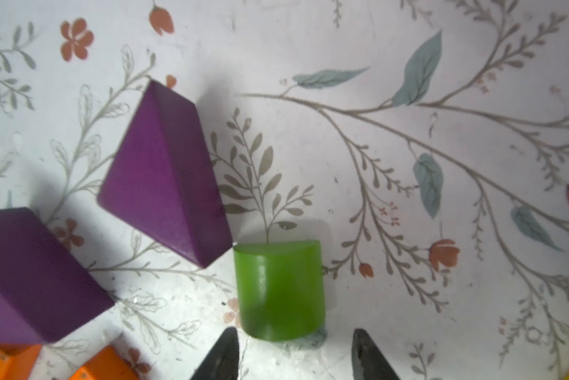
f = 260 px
Q: Sideways move to line up with the lime-green half-cylinder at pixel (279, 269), please.
A: left 0.6 cm
Q: Distance the end effector must still advance to come level with the lime-green half-cylinder?
A: 0.7 cm
Q: How far is the lime-green half-cylinder displaced vertically from the end effector's aim, in the end effector frame?
A: up 2.7 cm
